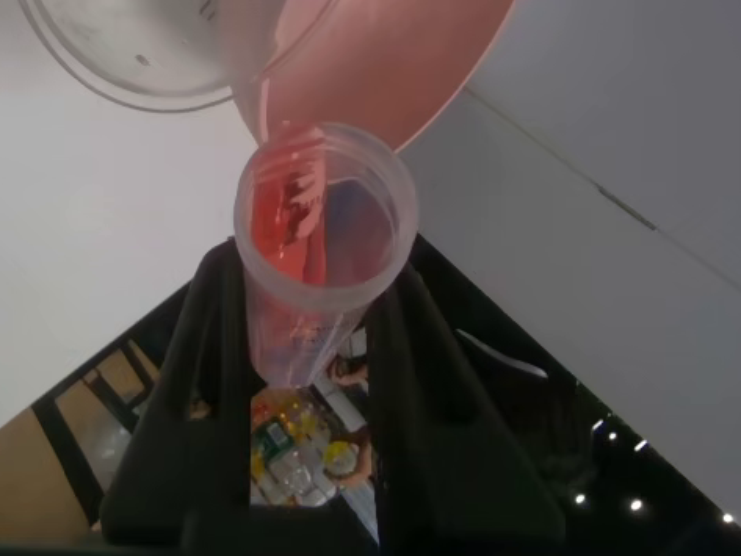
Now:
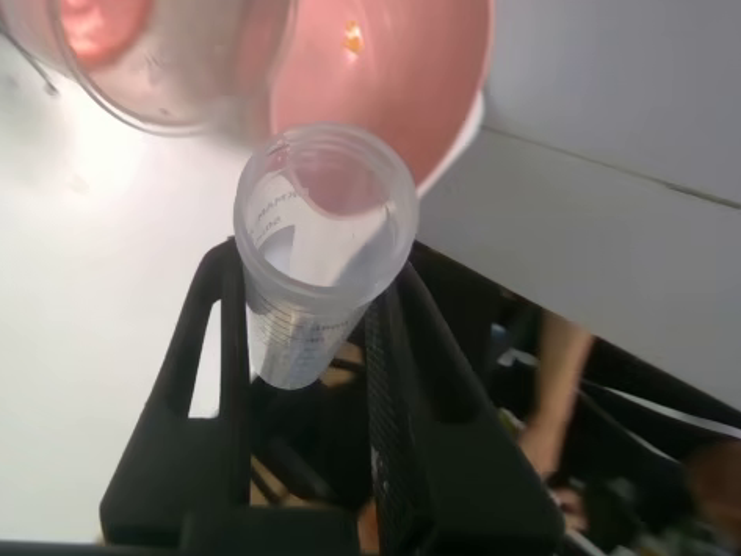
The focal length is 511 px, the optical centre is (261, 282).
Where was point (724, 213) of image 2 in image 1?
[637, 228]
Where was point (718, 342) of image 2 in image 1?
[579, 322]
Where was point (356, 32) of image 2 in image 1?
out of view
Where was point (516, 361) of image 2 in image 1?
hidden
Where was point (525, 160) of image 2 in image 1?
[477, 123]
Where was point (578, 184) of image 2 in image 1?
[520, 161]
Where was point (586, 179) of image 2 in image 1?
[529, 160]
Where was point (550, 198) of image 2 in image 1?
[487, 165]
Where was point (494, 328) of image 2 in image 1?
hidden
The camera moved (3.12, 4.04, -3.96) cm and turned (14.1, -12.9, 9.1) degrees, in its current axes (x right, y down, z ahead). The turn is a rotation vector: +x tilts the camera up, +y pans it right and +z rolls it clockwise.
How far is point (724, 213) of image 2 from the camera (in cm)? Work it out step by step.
In image 1: (637, 228)
Lens distortion: small
Without the rotation = (637, 228) rotated by (-14.1, 12.9, -9.1) degrees = (840, 274)
Parallax in x = 840 − 724 = 116 px
Pixels from centre = 840 − 261 = 579 px
Depth = (focal length × move right − pixels from centre × move ahead) / parallax = (511 × 3.12 − 579 × (-3.96)) / 116 = (1594.32 − (-2292.84)) / 116 = 3887.16 / 116 = 33.5 cm
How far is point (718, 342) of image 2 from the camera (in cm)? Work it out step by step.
In image 1: (579, 322)
Lens distortion: small
Without the rotation = (579, 322) rotated by (-14.1, 12.9, -9.1) degrees = (803, 400)
Parallax in x = 803 − 718 = 85 px
Pixels from centre = 803 − 261 = 542 px
Depth = (focal length × move right − pixels from centre × move ahead) / parallax = (511 × 3.12 − 542 × (-3.96)) / 85 = (1594.32 − (-2146.32)) / 85 = 3740.64 / 85 = 44.0 cm
